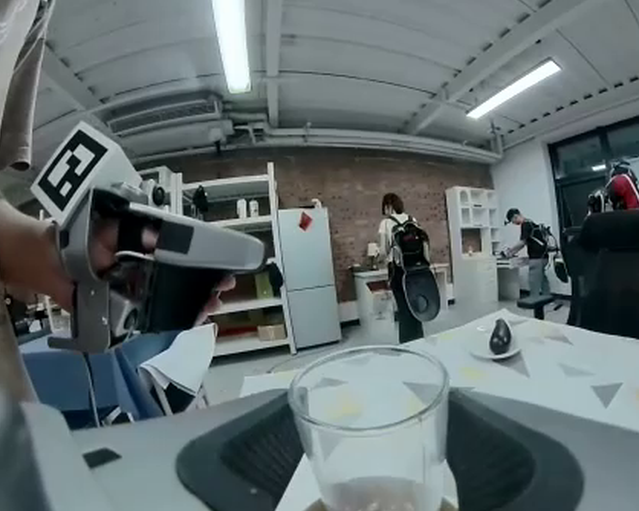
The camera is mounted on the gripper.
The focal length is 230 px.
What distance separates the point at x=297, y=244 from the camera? It's roughly 2.48 metres from the lens.
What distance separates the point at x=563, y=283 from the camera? I'd say 2.20 metres.
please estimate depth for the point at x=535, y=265 It's about 2.20 metres away.
